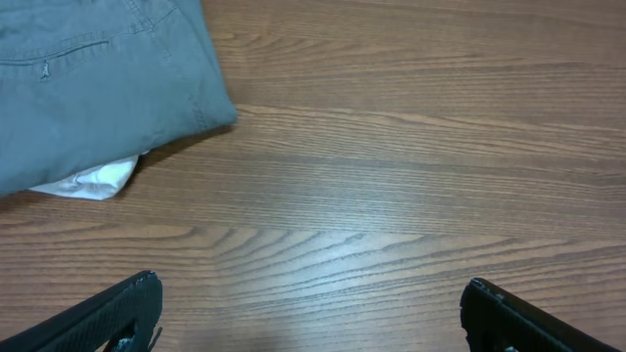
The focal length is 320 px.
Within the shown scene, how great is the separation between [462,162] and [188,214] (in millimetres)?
332

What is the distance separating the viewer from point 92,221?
1.082 feet

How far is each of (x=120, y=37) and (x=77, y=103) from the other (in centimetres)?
8.3

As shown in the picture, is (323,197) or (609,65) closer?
(323,197)

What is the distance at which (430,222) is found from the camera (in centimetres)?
36.3

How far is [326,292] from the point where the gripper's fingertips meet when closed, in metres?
0.243

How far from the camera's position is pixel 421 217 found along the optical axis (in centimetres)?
36.5

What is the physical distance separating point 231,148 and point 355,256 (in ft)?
0.624

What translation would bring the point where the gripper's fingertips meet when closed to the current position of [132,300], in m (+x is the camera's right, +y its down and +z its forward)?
(-0.045, -0.002, -0.015)

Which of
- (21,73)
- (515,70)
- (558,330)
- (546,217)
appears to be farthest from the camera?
(515,70)

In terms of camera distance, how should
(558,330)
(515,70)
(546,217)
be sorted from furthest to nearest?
(515,70)
(546,217)
(558,330)

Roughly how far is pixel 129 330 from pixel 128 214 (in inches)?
11.64

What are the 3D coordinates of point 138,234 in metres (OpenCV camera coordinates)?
(-0.183, 0.060, 0.329)

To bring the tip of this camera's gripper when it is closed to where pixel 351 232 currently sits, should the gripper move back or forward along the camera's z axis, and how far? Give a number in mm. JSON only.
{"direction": "forward", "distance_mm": 255}

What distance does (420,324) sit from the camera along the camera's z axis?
0.319 m

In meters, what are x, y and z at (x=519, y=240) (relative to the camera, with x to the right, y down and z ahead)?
(0.238, 0.073, 0.364)

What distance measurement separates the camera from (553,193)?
0.393 metres

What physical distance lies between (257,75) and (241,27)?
0.301ft

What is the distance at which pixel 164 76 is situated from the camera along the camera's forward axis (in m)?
0.334

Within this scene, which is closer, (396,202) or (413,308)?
(413,308)

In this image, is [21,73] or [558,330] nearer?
[558,330]

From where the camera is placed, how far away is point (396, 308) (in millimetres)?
323

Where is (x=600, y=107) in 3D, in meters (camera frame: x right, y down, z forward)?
(0.416, -0.102, 0.457)

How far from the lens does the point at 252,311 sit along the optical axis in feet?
1.015

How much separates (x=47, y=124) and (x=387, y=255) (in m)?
0.361

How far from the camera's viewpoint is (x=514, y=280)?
345mm

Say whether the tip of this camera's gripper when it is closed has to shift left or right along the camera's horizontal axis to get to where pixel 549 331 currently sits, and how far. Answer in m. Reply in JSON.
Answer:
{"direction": "right", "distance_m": 0.048}
